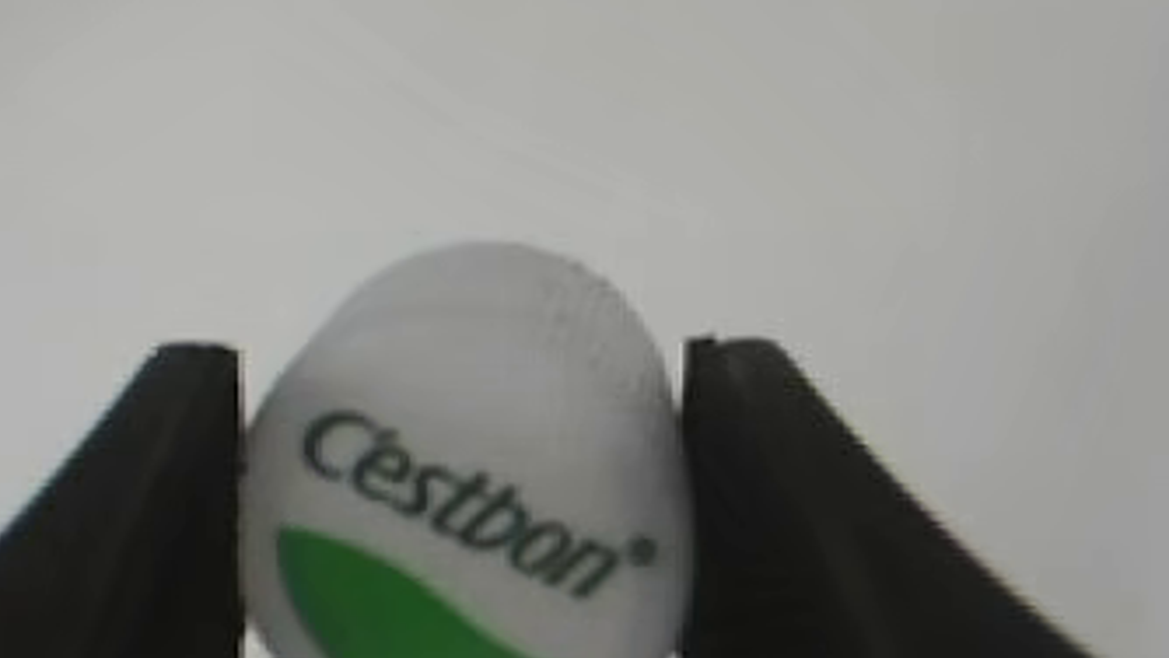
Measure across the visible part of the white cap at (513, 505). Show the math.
Real size ≈ 2.8 cm
Edge pixels: (243, 505), (691, 505)
Size in pixels = 691 - 243 = 448 px
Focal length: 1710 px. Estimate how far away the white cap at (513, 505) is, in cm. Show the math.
Depth = focal length · real size / size in pixels = 1710 · 2.8 / 448 = 10.7 cm
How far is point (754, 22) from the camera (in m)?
0.27
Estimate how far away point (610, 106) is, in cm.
26.8
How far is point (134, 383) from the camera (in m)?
0.11
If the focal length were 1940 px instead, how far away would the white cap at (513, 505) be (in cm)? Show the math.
Depth = focal length · real size / size in pixels = 1940 · 2.8 / 448 = 12.1 cm
